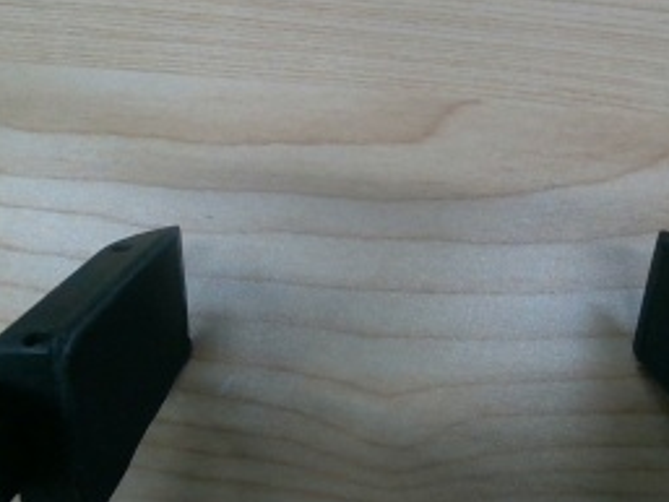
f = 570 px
Estimate how far from the lens pixel [282, 22] is.
Options: 14.4 centimetres | 23.7 centimetres
14.4 centimetres
Straight-line distance, pixel [14, 76] to pixel [334, 396]?
Options: 11.1 centimetres | 16.1 centimetres
11.1 centimetres
From the camera's viewpoint, is pixel [102, 352] closer in than pixel [14, 76]?
Options: Yes | No
Yes
Along the viewing direction, how far away is pixel [196, 500]?
Options: 5.5 centimetres | 10.3 centimetres
10.3 centimetres
What's the z-distance of pixel [334, 396] from the camera?
Options: 10.8 centimetres | 23.4 centimetres
10.8 centimetres
Let me know the depth of pixel [173, 123].
Options: 8.6 centimetres | 13.3 centimetres | 5.6 centimetres
13.3 centimetres
What's the camera depth reading for pixel [547, 214]?
Options: 55.1 centimetres | 12.0 centimetres | 25.7 centimetres
12.0 centimetres
